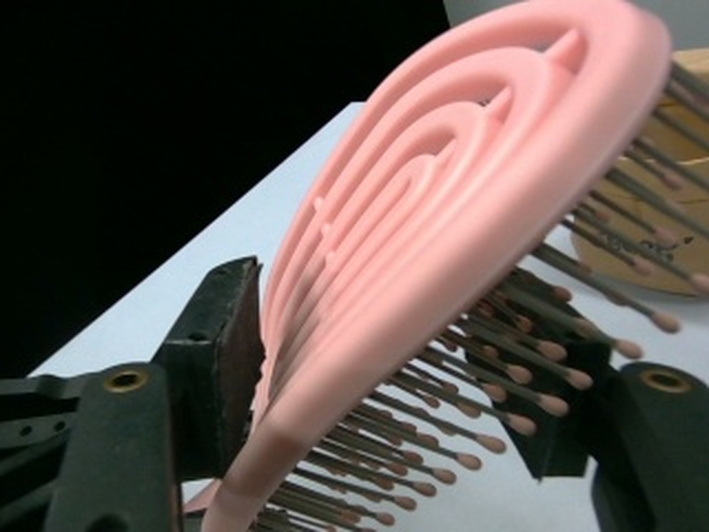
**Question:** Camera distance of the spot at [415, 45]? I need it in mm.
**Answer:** 1482 millimeters

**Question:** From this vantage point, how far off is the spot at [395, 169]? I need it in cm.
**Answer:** 9.1 centimeters

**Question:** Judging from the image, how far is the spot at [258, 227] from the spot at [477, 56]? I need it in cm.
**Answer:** 40.3 centimeters

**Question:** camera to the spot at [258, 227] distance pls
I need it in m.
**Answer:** 0.467 meters

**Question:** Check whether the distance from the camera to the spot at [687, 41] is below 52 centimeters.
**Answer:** nope

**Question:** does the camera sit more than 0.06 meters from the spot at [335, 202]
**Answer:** yep

